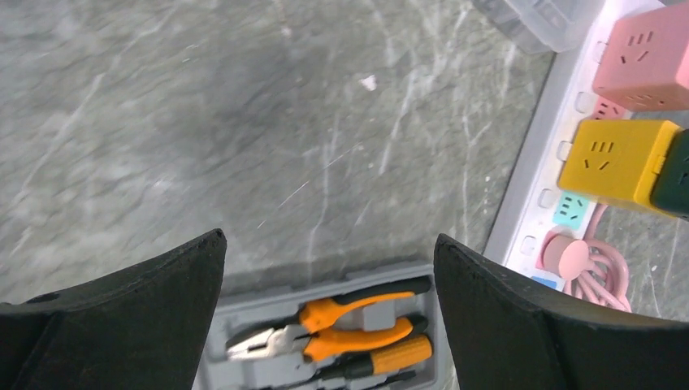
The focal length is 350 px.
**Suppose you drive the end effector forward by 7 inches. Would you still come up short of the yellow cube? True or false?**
false

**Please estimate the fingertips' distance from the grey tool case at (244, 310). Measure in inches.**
5.2 inches

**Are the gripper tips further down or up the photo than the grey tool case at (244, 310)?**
up

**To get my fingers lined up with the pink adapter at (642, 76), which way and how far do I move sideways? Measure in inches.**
right by 8.7 inches

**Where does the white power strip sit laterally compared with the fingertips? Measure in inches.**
right by 6.5 inches

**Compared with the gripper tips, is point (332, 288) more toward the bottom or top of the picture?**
bottom

